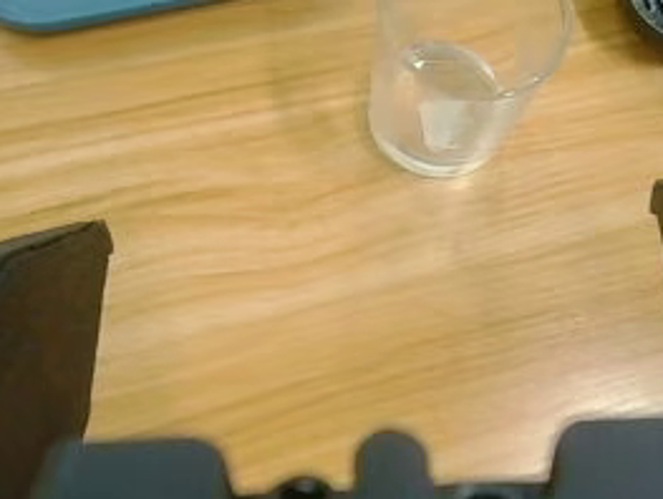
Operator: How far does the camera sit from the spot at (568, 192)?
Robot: 34.5 centimetres from the camera.
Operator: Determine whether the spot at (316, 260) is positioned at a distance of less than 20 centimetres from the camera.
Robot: no
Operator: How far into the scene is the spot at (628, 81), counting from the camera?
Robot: About 36.3 centimetres from the camera.
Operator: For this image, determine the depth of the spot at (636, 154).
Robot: I'd estimate 35.2 centimetres.
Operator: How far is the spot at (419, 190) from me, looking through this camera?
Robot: Maybe 34.2 centimetres.
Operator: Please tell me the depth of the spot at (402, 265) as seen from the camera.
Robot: Depth: 33.1 centimetres.
